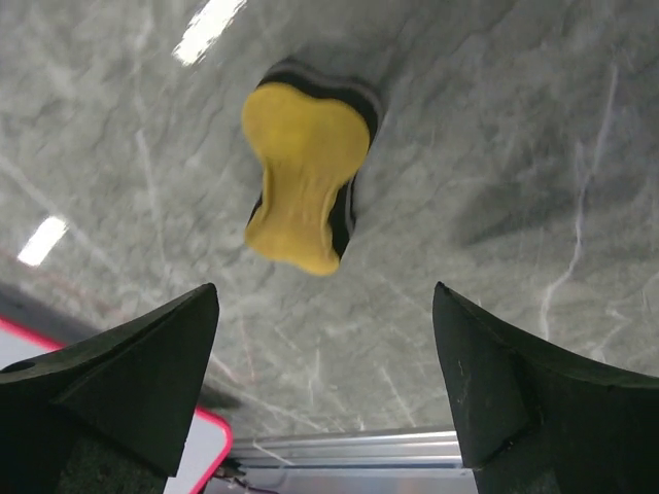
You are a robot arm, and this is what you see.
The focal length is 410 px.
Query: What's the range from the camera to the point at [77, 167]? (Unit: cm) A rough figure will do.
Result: Approx. 17 cm
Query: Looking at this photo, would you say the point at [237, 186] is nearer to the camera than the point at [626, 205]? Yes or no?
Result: No
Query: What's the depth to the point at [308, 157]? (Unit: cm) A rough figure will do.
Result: Approx. 12 cm
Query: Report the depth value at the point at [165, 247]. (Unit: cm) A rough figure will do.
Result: Approx. 20 cm
